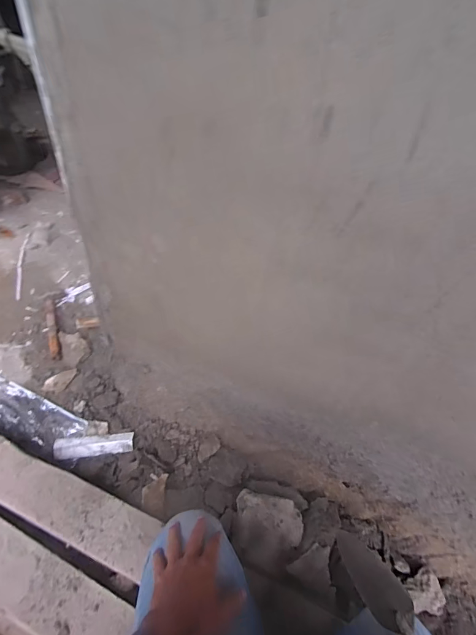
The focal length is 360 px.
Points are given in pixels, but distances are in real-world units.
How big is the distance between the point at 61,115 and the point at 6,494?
2.636 feet

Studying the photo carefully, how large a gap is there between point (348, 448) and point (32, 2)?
2.889 feet

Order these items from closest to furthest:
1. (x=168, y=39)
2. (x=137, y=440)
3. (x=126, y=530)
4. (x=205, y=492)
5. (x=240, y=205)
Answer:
(x=168, y=39), (x=240, y=205), (x=126, y=530), (x=205, y=492), (x=137, y=440)

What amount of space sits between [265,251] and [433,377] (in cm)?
31.2

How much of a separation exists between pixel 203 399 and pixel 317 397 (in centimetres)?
32.8

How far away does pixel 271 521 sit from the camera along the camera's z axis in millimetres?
838

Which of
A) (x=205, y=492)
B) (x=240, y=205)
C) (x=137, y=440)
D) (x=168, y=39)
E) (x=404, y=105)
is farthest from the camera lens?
(x=137, y=440)

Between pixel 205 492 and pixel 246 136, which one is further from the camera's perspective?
pixel 205 492

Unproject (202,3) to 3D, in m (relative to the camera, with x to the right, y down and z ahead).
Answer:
(-0.034, -0.304, 0.352)

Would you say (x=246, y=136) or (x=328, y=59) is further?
(x=246, y=136)

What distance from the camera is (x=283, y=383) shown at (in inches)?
28.67

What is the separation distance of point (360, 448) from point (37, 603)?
2.266 ft

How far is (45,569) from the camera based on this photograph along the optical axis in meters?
0.731

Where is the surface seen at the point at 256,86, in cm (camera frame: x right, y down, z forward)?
(1.9, -24.4, 38.2)

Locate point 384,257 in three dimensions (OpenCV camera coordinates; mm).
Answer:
(180, -73, 443)

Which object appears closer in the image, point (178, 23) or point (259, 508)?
point (178, 23)

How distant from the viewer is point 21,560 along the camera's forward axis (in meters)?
0.737

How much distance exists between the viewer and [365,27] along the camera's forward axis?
0.317 meters

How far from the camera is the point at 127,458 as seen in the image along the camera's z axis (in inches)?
37.74

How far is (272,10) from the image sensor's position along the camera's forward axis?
33.9cm

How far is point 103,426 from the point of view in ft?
3.426

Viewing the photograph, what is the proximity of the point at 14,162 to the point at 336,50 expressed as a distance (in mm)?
1894

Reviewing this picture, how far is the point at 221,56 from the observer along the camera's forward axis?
0.375 meters
